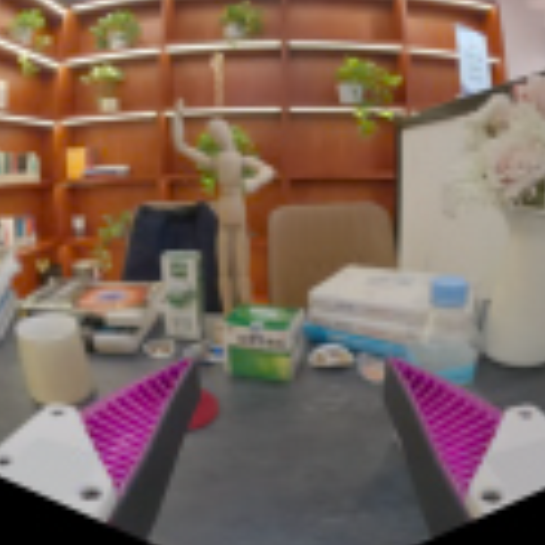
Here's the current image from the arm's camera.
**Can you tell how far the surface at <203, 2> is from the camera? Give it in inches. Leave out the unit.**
83.9

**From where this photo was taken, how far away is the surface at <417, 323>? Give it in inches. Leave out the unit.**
19.9

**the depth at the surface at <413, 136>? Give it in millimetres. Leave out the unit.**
1258

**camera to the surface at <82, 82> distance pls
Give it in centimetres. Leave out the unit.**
229.3

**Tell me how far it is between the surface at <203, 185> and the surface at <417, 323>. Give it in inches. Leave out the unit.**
85.6

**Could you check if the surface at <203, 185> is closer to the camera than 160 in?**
yep

